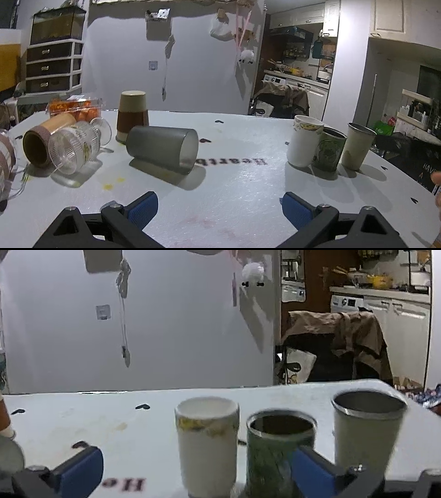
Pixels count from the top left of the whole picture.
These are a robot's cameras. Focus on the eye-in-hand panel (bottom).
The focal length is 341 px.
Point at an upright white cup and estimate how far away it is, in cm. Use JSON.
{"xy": [207, 444], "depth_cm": 32.0}
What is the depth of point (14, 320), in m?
1.266
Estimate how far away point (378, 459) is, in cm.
29.9
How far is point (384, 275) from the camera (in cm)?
277.3
